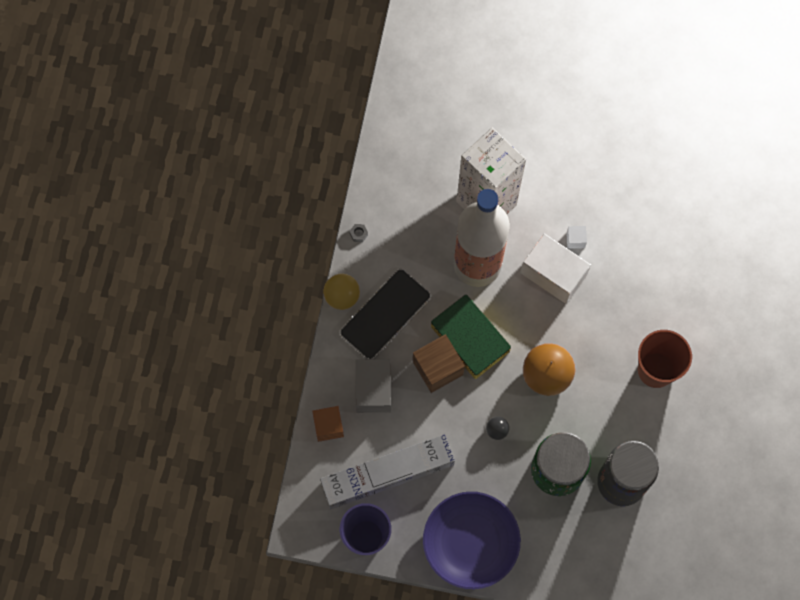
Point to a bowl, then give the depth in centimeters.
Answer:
[471, 540], 250.7 centimeters

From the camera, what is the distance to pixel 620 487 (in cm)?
241.0

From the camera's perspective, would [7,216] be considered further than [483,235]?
Yes

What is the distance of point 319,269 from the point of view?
3296 mm

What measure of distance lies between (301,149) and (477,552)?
114.9 centimetres

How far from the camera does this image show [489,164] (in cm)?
246.7

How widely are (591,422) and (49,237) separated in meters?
1.283

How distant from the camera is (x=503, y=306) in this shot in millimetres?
2616

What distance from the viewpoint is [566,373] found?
8.259 feet

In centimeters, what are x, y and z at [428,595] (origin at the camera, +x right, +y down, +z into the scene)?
(5.3, 55.3, 311.5)

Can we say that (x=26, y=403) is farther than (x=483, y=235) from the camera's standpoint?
Yes

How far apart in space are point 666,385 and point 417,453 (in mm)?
400

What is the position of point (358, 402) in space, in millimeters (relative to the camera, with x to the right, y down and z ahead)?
(-63, 155, 2523)

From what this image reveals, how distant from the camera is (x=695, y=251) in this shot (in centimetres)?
264.3

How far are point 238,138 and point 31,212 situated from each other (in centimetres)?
43.9

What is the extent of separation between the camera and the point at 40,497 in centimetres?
316.5

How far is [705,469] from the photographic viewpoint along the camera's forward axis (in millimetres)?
2543

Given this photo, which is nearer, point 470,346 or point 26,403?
point 470,346

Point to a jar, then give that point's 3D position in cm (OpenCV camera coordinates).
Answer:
(560, 464), at (23.6, 24.2, 244.8)
